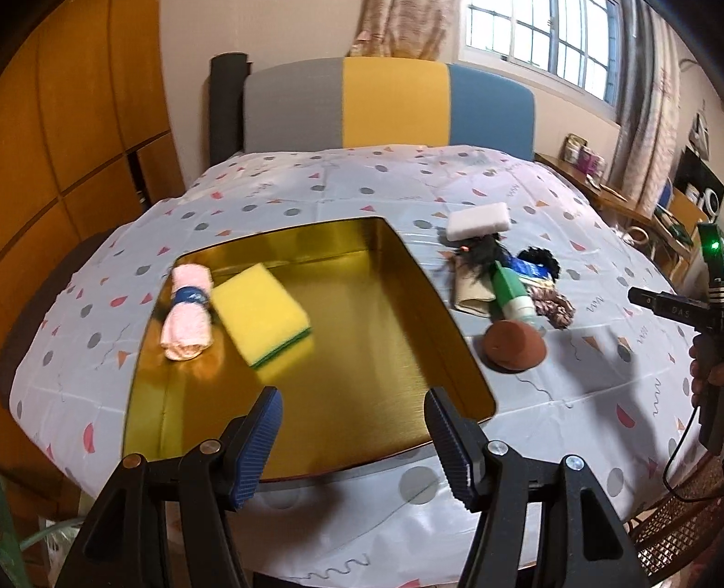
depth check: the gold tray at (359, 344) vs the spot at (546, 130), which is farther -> the spot at (546, 130)
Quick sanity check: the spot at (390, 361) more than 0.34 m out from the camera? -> no
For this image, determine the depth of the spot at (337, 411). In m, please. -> about 0.22 m
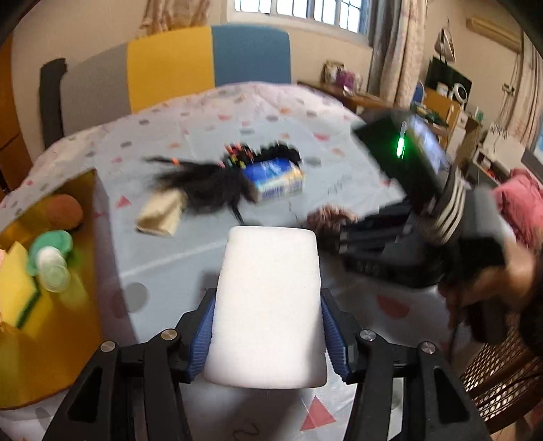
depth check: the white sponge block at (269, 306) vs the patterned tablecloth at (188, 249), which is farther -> the patterned tablecloth
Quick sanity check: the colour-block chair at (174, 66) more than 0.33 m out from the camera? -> yes
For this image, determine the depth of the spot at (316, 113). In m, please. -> about 0.50 m
